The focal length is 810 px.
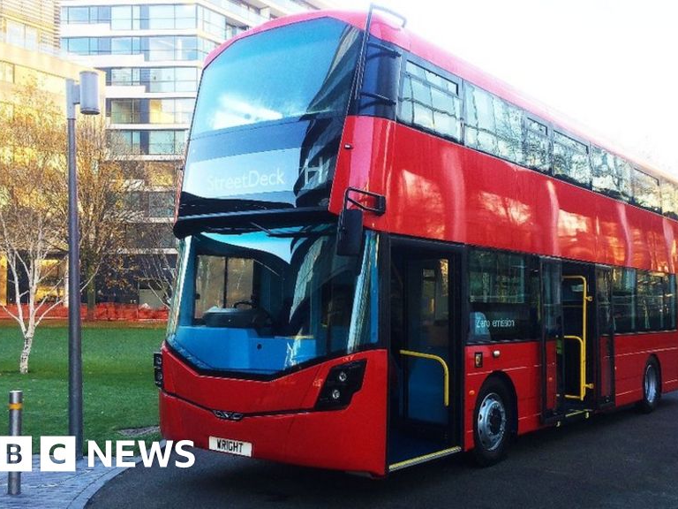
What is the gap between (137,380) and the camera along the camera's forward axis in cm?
1918

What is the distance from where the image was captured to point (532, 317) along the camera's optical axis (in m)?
9.81

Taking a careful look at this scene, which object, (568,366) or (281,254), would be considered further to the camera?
(568,366)

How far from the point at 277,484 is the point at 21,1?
185 feet

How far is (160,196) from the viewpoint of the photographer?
35.6 metres

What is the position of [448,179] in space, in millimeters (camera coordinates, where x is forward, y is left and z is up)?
(8271, -1126, 764)

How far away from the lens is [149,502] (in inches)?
286

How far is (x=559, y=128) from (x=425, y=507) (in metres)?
5.97

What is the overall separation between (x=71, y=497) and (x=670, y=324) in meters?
11.2

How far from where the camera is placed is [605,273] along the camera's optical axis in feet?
39.1

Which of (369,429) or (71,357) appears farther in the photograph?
(71,357)

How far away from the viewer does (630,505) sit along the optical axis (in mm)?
7197

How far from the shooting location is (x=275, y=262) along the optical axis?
7.29 metres

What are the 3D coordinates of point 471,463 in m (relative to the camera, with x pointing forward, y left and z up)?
(8.75, -1.44, -2.27)

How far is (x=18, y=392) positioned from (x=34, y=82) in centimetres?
2059

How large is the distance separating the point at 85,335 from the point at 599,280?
1287 inches

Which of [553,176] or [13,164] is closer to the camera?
[553,176]

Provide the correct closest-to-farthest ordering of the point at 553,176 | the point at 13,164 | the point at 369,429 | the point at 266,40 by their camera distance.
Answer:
the point at 369,429, the point at 266,40, the point at 553,176, the point at 13,164

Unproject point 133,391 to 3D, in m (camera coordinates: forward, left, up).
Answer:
(16.39, 4.07, -2.73)

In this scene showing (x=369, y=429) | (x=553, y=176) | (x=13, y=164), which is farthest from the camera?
(x=13, y=164)

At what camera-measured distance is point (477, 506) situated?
23.3 feet

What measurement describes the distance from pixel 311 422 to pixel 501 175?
3998mm

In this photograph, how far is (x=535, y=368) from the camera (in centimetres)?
979
